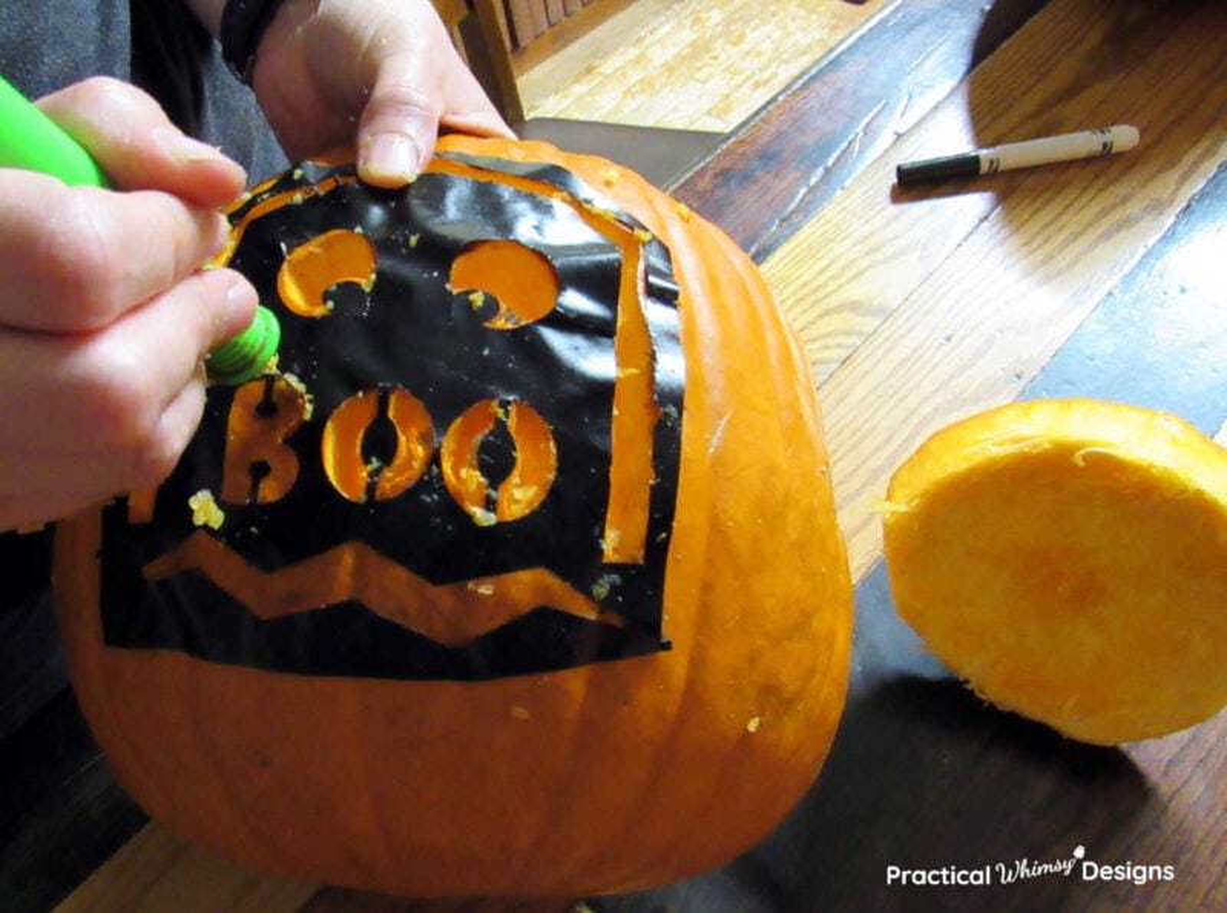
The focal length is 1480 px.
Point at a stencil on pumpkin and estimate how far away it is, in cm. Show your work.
Position in the image: (430, 441)
Edges: (204, 657), (646, 234)
Apparent size = sqrt((646 - 204)^2 + (657 - 234)^2) = 612 px
Physical size: about 19.1 cm
Depth = focal length * physical size / apparent size = 1480 * 19.1 / 612 = 46.2 cm
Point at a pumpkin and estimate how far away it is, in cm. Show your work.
Position in the image: (479, 548)
Edges: (190, 837), (755, 272)
Apparent size = sqrt((755 - 190)^2 + (837 - 272)^2) = 799 px
Physical size: about 25.5 cm
Depth = focal length * physical size / apparent size = 1480 * 25.5 / 799 = 47.2 cm
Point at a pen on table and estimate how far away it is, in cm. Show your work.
Position in the image: (1020, 155)
Edges: (894, 177), (1137, 134)
Apparent size = sqrt((1137 - 894)^2 + (177 - 134)^2) = 247 px
Physical size: about 12.9 cm
Depth = focal length * physical size / apparent size = 1480 * 12.9 / 247 = 77.3 cm
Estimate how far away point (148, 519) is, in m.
0.464
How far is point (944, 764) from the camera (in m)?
0.568
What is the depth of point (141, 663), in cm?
47.6
